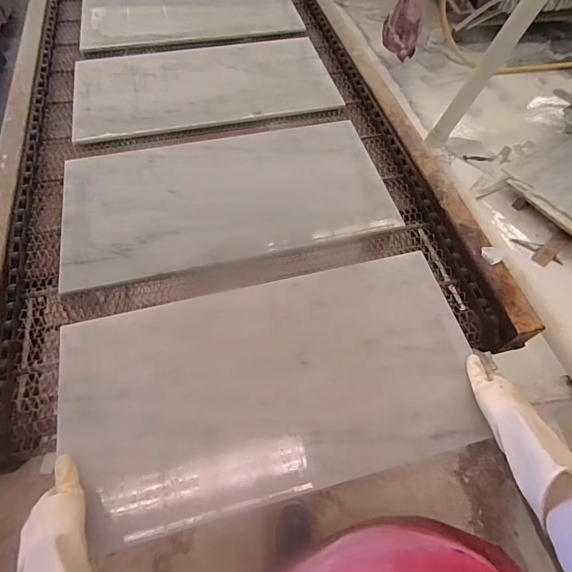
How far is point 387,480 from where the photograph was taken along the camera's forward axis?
116.2 centimetres

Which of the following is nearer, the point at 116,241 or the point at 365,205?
the point at 116,241

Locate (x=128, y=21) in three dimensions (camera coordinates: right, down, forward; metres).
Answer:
(-0.420, -0.704, 0.971)

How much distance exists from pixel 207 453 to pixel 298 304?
0.800 feet

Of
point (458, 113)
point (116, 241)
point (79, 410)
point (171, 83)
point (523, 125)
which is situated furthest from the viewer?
point (523, 125)

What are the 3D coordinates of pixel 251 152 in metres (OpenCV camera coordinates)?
(-0.071, -0.274, 0.772)

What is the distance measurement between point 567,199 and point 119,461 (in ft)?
5.954

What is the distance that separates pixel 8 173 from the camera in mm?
718

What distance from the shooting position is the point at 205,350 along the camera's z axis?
559 millimetres

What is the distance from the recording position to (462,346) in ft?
2.020

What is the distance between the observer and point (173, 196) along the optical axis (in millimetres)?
715

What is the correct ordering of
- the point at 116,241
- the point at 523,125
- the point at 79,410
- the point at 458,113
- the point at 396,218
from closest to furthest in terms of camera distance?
1. the point at 79,410
2. the point at 116,241
3. the point at 396,218
4. the point at 458,113
5. the point at 523,125

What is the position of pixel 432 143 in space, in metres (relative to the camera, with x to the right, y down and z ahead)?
(0.635, -0.620, 1.648)

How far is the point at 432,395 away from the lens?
0.570 m

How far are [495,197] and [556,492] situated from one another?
157.0 cm

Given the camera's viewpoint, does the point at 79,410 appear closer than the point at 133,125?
Yes

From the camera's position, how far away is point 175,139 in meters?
0.801

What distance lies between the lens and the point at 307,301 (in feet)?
2.032

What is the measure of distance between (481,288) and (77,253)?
27.01 inches

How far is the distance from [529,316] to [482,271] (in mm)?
100

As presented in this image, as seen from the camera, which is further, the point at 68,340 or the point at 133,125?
the point at 133,125

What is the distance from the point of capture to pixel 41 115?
79.9 centimetres

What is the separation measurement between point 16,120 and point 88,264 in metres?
0.429
